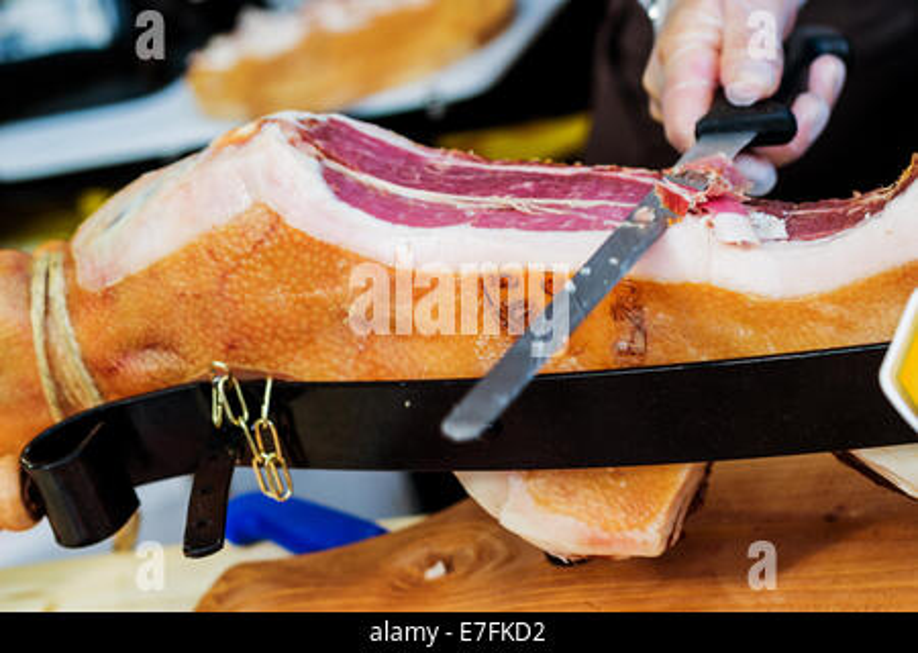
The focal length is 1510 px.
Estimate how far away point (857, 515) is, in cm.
99.5
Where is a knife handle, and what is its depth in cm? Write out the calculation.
Pixel: (778, 105)
Edge pixels: (696, 137), (839, 33)
Apparent size = sqrt((839 - 696)^2 + (137 - 33)^2) = 177 px
Actual size: about 11.7 cm
Distance = focal length * actual size / apparent size = 1510 * 11.7 / 177 = 99.8 cm
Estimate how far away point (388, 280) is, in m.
0.918
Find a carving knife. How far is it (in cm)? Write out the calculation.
Pixel: (637, 235)
Edge pixels: (449, 435), (829, 31)
Apparent size = sqrt((829 - 449)^2 + (435 - 31)^2) = 555 px
Actual size: about 30.6 cm
Distance = focal length * actual size / apparent size = 1510 * 30.6 / 555 = 83.3 cm
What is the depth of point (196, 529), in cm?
92.3
